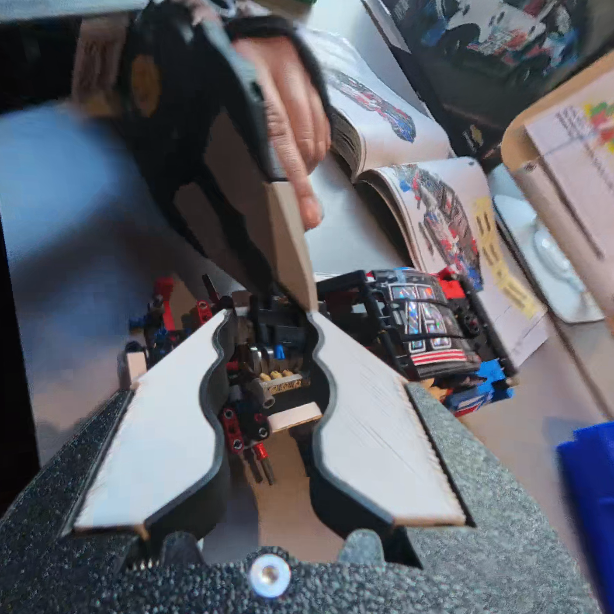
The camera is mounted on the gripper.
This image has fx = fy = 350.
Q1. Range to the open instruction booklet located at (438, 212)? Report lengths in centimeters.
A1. Roughly 42.0 centimeters.

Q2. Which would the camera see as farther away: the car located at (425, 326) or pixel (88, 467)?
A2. The car located at (425, 326) is the more distant one.

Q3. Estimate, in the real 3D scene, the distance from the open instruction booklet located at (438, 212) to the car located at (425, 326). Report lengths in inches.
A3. Roughly 9.2 inches in a straight line.

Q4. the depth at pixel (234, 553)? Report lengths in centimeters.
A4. I'd estimate 16.5 centimeters.

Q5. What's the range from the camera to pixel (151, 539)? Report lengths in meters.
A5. 0.055 meters from the camera.

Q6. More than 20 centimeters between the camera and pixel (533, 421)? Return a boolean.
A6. true

